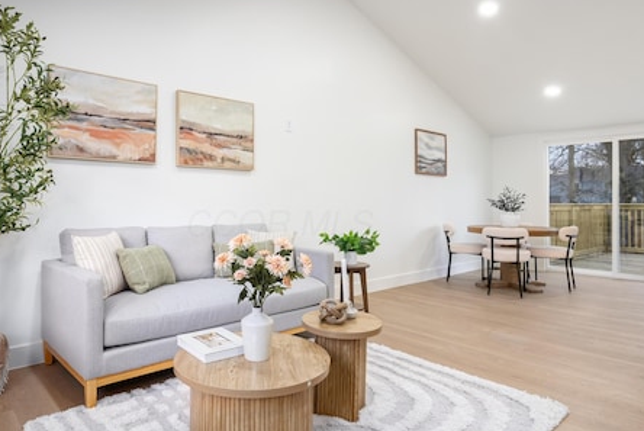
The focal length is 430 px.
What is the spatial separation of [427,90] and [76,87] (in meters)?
4.47

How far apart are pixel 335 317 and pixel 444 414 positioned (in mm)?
710

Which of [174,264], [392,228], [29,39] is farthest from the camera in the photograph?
[392,228]

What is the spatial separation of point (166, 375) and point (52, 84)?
187 centimetres

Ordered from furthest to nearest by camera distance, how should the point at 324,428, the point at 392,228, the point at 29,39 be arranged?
the point at 392,228 → the point at 29,39 → the point at 324,428

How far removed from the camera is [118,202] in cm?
308

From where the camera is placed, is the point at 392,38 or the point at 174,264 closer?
the point at 174,264

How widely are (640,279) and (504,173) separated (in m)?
2.27

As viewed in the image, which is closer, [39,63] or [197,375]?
[197,375]

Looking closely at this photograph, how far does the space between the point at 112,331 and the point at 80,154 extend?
54.3 inches

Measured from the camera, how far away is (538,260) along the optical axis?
6851mm

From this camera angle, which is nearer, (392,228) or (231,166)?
(231,166)

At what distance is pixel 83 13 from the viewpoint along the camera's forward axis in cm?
292

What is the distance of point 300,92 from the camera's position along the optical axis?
444 cm

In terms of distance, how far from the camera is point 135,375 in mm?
2281

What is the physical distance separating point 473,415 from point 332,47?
12.7 ft

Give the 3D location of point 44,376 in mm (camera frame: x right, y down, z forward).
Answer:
(-1711, 992, 2503)

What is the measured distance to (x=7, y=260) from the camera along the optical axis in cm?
259

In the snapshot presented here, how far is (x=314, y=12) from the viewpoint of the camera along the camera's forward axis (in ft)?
15.0

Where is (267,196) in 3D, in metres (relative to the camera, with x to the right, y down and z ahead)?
(-0.53, -0.18, 4.14)

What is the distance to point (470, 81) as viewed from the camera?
5.98m

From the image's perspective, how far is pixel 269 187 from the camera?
4.15 meters

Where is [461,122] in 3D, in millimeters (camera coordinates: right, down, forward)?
(2033, -1364, 6679)
